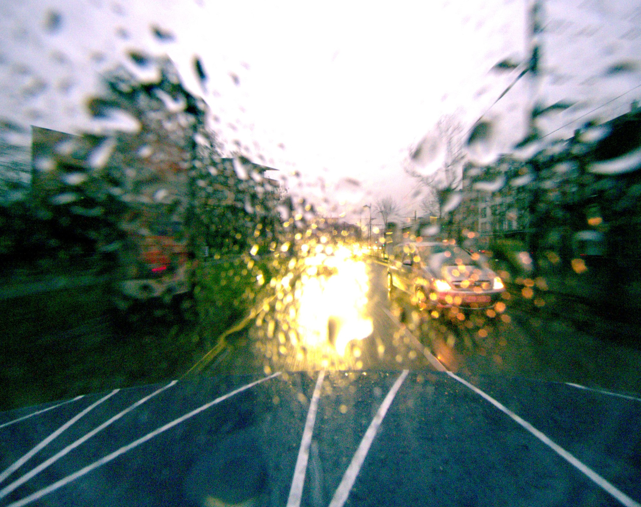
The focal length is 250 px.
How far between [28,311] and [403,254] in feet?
29.2

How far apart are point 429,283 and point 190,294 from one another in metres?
5.14

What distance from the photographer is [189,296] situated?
16.7 ft

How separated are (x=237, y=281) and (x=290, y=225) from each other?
28.2m

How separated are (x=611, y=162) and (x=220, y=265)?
1757 centimetres

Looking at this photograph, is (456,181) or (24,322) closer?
(24,322)

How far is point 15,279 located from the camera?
9.90 meters

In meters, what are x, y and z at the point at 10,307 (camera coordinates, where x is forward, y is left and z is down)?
(5.73, 7.04, 1.22)

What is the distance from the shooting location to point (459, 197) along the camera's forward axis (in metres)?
68.8

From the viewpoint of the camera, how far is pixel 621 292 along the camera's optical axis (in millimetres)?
4581

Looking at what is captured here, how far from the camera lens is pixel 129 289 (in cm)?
804

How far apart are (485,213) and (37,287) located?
230 feet

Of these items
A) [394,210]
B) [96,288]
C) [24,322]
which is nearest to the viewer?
[24,322]

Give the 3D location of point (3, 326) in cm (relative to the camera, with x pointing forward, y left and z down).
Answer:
(455, 571, 130)

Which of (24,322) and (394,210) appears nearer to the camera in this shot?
(24,322)

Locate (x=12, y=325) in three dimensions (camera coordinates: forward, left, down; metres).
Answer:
(4.63, 5.66, 1.30)

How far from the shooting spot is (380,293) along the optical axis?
8.57 metres

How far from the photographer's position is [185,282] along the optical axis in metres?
4.59

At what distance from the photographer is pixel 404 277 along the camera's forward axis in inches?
262

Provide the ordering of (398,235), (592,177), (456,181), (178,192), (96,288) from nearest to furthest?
1. (178,192)
2. (96,288)
3. (456,181)
4. (398,235)
5. (592,177)

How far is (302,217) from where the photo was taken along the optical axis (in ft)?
208

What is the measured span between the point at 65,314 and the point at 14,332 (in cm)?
107
